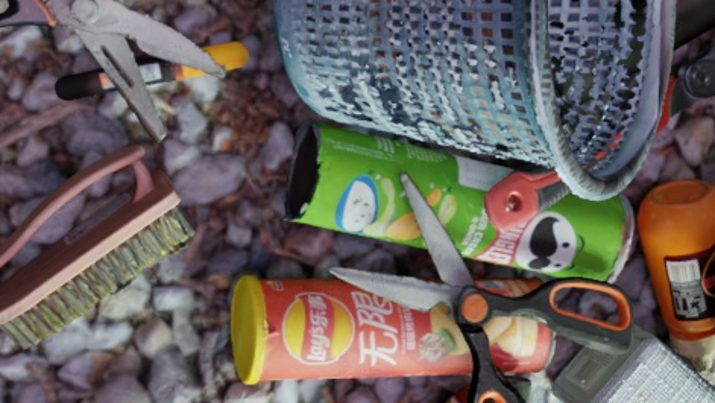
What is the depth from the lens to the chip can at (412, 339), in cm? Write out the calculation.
Opposite edges: (230, 329), (552, 331)
Real size across the view ≈ 22.1 cm
Size in the image = √((552 − 230)² + (331 − 329)²) = 322 px
Focal length ≈ 1390 px
Depth = focal length × real size / size in the image = 1390 × 22.1 / 322 = 95.4 cm
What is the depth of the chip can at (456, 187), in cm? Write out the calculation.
Opposite edges: (290, 170), (634, 247)
Real size across the view ≈ 24.2 cm
Size in the image = √((634 − 290)² + (247 − 170)²) = 353 px
Depth = focal length × real size / size in the image = 1390 × 24.2 / 353 = 95.3 cm
